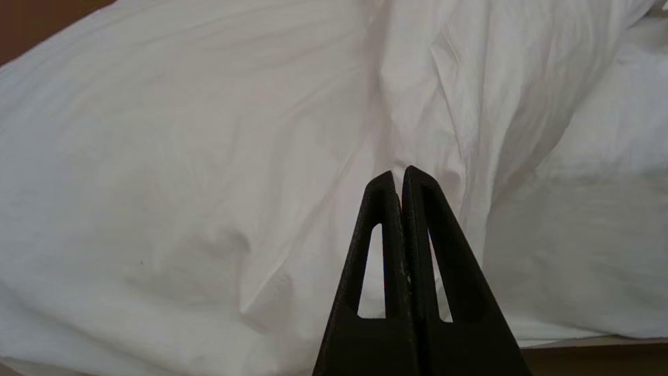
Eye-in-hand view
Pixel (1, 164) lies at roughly 41 centimeters from the camera.
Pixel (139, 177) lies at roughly 37 centimeters from the camera.
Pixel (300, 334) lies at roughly 29 centimeters from the camera.
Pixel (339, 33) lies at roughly 46 centimeters from the camera.
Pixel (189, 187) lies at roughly 35 centimeters from the camera.
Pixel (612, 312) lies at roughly 46 centimeters from the camera.
